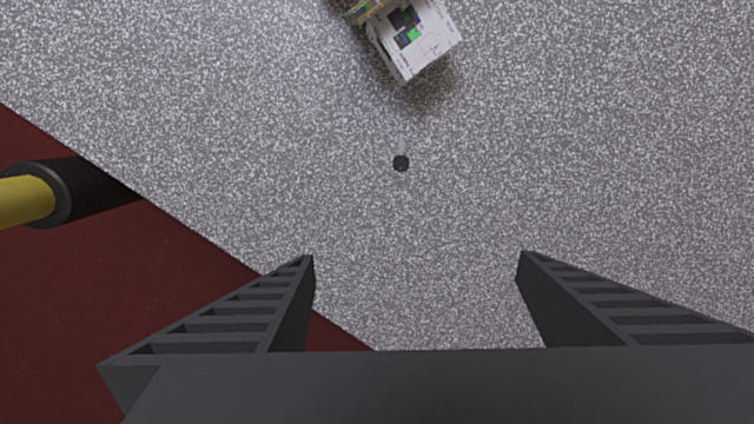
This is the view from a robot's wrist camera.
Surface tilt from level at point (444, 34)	0°
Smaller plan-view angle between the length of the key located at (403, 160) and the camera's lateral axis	90°
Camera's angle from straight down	15°
